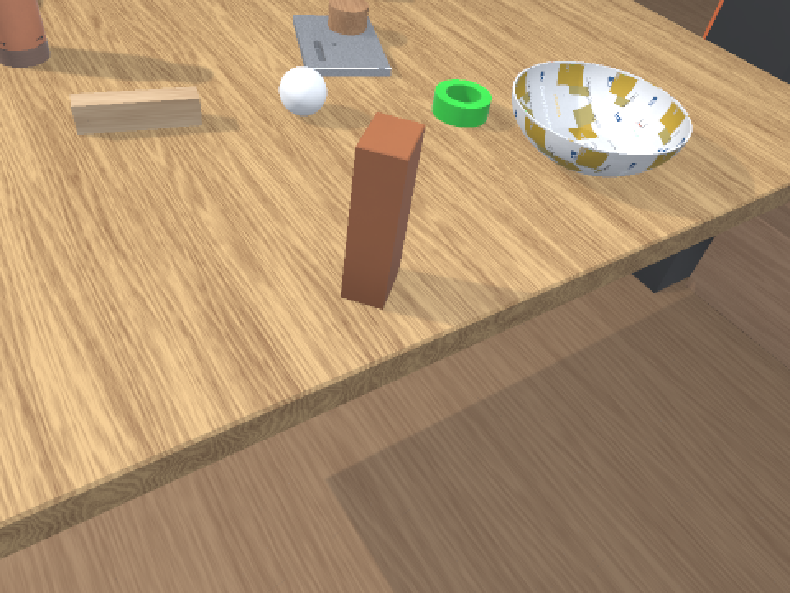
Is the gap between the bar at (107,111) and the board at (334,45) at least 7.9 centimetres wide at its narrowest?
Yes.
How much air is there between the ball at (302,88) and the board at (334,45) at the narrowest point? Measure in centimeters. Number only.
4.6
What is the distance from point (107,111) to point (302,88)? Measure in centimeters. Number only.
15.1
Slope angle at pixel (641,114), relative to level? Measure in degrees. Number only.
51
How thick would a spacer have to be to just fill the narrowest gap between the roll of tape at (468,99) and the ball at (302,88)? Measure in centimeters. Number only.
9.8
